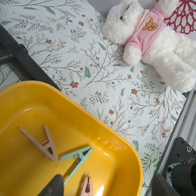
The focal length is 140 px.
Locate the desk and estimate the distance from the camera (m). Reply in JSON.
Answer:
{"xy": [93, 65], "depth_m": 0.364}

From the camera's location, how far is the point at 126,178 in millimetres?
225

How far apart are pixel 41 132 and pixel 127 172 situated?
0.537 ft

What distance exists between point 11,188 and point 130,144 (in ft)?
0.61

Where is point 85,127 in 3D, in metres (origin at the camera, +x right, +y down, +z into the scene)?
(-0.022, 0.050, 0.253)

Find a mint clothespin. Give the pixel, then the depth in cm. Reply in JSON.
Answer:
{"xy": [77, 159], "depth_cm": 24.9}

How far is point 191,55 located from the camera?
35.0cm

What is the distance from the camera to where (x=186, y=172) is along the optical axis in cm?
22.2

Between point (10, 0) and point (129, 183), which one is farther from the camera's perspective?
point (10, 0)

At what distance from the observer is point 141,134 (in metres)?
0.32

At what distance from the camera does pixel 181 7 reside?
1.210 feet

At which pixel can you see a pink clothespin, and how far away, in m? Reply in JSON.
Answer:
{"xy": [87, 194], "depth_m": 0.227}

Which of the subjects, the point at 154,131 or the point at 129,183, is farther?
the point at 154,131

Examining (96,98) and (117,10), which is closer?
(96,98)

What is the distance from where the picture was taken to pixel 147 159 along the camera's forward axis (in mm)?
293

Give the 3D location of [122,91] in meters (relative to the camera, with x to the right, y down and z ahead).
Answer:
(0.063, -0.016, 0.357)

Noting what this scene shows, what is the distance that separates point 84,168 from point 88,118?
0.288 ft

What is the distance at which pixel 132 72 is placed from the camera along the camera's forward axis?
0.40m

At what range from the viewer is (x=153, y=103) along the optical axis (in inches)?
14.68

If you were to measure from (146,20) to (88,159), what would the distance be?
0.35 m

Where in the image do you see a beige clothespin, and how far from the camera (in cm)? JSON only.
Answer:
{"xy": [47, 145], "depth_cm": 24.4}
